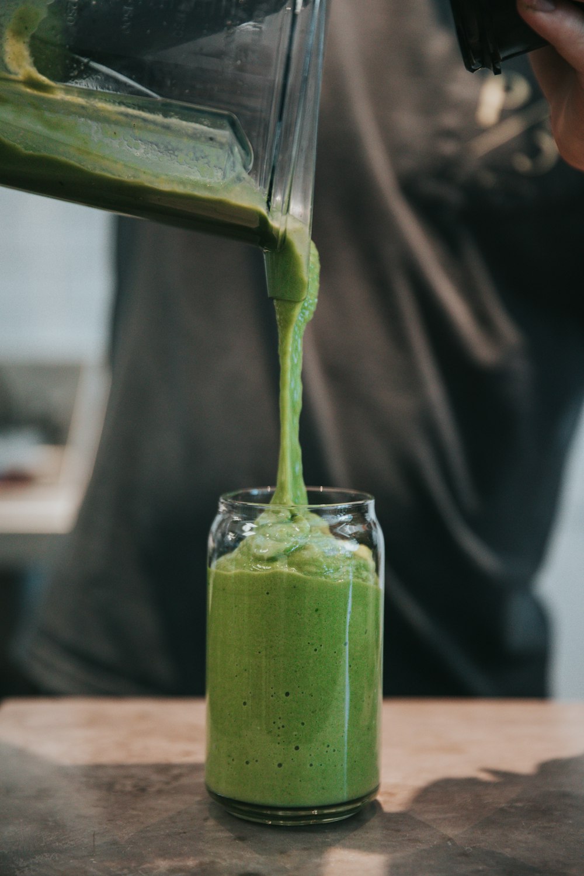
<question>Report the depth value at the glass base at (293, 811). (in cm)</question>
<answer>50.8 cm</answer>
<question>Report the depth value at the glass rim at (329, 492). (in cm)</question>
<answer>56.8 cm</answer>
<question>Report the depth value at the clear glass cup at (295, 657). (in cm)</question>
<answer>50.8 cm</answer>
<question>Teleop here, how wide is the clear glass cup at (295, 657) so I can set the jaws? (in cm)</question>
<answer>6.8 cm</answer>
<question>Estimate which is larger: the glass base at (293, 811) or the clear glass cup at (295, 657).</question>
<answer>the clear glass cup</answer>
